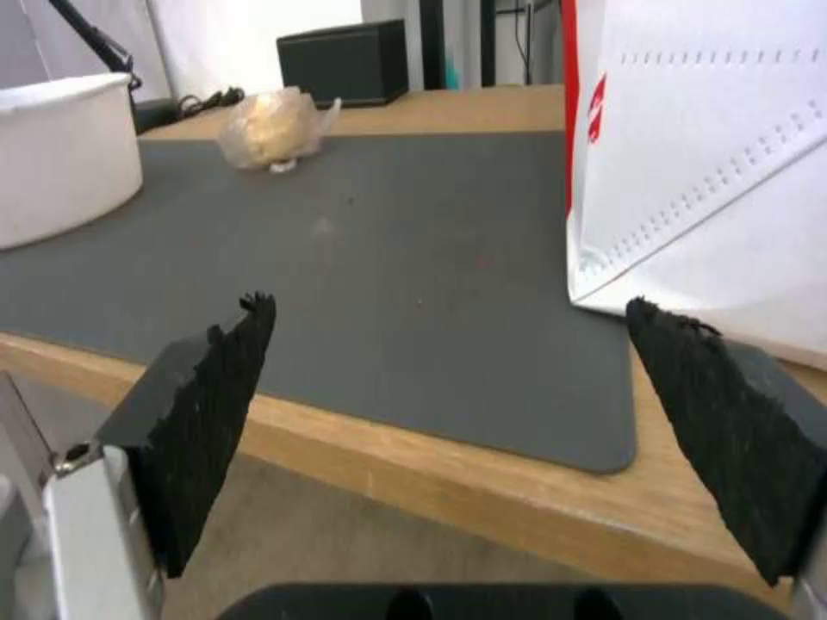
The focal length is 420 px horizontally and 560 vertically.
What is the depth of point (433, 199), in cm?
40.2
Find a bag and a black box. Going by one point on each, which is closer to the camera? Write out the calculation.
Bag: at (696, 97), depth ≈ 17.3 cm
Black box: at (354, 63), depth ≈ 70.5 cm
Compare the depths: 17.3 < 70.5
Answer: bag
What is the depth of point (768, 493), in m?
0.08
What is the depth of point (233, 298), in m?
0.30
